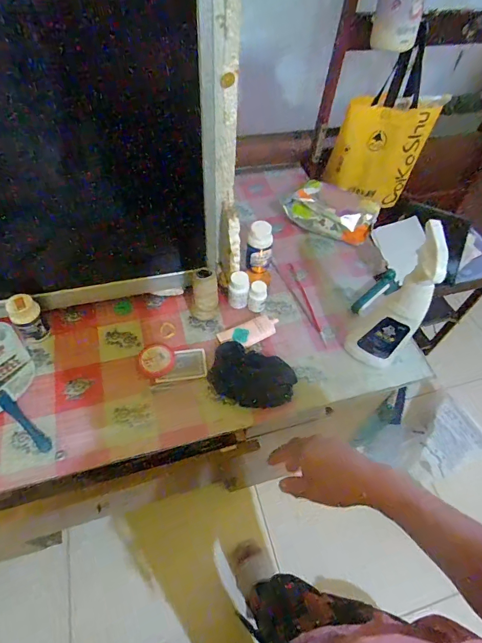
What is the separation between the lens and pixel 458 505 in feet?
4.388

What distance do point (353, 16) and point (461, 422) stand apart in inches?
53.01

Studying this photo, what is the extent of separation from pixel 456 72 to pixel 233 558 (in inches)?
60.08

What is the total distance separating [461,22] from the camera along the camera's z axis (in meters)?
0.843

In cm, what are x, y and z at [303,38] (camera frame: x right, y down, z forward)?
(14.4, -65.0, 86.3)

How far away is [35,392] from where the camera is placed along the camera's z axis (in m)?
0.601

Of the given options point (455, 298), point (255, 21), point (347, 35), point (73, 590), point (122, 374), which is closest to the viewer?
point (122, 374)

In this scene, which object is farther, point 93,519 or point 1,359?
point 93,519

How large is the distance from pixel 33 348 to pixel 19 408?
0.361ft

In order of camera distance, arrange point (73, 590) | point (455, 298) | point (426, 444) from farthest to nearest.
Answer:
point (455, 298) > point (426, 444) > point (73, 590)

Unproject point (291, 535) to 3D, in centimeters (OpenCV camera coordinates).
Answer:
(16.7, 70.1, 123.3)

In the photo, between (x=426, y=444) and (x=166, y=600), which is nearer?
(x=166, y=600)

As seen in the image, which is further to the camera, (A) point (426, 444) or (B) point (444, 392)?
(B) point (444, 392)

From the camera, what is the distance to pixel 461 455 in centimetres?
138.1

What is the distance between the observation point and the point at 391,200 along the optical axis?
44.81 inches

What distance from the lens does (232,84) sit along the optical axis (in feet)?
1.672

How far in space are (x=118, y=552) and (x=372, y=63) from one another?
5.130ft

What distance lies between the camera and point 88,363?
2.106 feet

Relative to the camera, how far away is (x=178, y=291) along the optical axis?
74.2cm

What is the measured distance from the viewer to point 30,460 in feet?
1.779

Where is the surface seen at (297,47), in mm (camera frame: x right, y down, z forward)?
(133, -644, 883)

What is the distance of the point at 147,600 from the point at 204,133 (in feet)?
4.294

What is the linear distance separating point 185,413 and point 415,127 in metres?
0.927
